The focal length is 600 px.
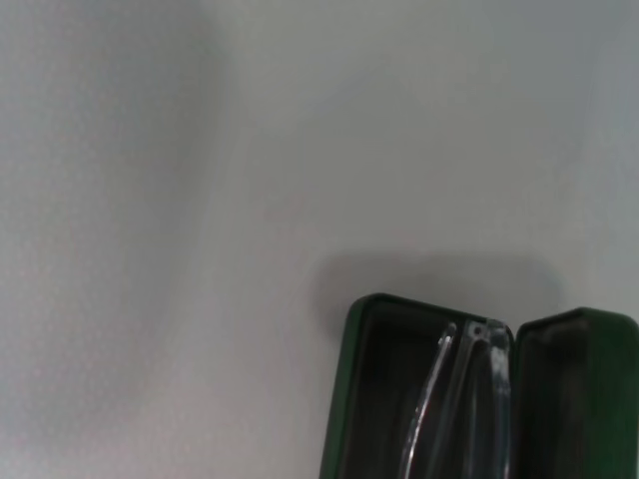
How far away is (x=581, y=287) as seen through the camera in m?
0.282

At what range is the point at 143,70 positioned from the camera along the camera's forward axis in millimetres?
240

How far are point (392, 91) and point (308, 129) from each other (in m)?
0.046

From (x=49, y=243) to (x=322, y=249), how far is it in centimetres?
10.2

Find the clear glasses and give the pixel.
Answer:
[461, 400]

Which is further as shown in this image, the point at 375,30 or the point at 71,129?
the point at 375,30

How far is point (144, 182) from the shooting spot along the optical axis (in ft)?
0.761

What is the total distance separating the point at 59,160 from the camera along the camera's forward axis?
0.735 ft

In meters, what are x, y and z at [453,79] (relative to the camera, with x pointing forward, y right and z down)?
(0.284, 0.060, -0.075)

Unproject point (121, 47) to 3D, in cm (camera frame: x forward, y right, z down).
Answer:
(23.9, -8.0, -7.6)

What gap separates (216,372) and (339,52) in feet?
0.483

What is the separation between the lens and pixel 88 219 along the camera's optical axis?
0.223m

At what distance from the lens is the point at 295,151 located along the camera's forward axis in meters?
0.253

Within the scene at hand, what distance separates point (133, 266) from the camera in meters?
0.225

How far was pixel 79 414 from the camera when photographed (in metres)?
0.209

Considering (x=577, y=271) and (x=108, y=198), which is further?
(x=577, y=271)
